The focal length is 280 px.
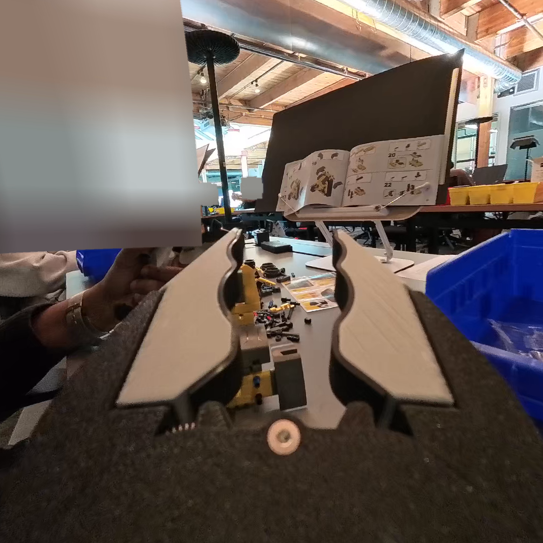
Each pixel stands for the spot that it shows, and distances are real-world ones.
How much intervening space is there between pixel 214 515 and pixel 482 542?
39mm

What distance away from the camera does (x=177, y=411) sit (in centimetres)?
6.5

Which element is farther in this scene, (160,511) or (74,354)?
(74,354)

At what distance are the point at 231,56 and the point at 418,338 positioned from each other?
239.7 cm

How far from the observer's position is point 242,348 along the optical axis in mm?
240

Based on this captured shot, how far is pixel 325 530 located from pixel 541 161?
225.6cm

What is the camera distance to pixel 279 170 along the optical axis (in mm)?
725

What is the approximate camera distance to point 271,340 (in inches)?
14.31

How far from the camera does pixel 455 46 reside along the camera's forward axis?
345.2 centimetres

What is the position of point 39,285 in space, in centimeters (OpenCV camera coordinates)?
(-78.2, 4.6, 102.4)

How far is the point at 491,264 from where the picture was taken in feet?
1.058

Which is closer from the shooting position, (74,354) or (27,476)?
(27,476)

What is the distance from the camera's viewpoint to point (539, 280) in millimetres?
370

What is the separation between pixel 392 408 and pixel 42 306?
1.516ft

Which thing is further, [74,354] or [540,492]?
[74,354]

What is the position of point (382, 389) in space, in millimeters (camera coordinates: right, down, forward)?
(26, 27, 64)

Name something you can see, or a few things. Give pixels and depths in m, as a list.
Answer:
- open booklet [355, 178]: 0.547 m

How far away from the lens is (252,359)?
0.241m
